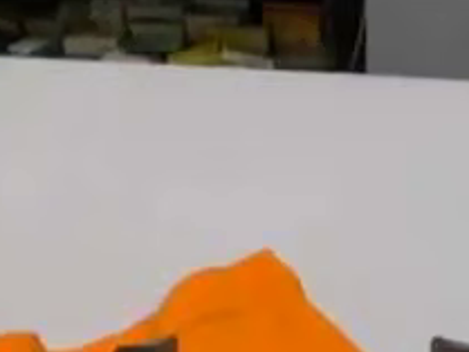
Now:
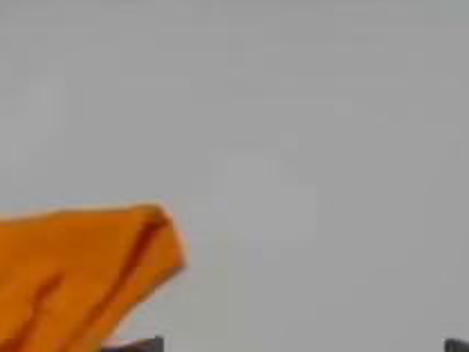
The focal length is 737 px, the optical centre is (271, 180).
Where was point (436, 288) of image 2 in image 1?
out of view
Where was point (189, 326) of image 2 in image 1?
out of view
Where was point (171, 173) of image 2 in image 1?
out of view
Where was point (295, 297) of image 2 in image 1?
out of view
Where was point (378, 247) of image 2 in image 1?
out of view
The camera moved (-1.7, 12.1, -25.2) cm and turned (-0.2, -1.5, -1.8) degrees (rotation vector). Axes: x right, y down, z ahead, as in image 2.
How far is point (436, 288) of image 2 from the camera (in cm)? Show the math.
Same point in image 1: out of view, so can't triangulate
Depth by eye ~ 35.5 cm
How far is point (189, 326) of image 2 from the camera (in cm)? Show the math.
Same point in image 1: out of view, so can't triangulate
Depth by eye ~ 34.8 cm
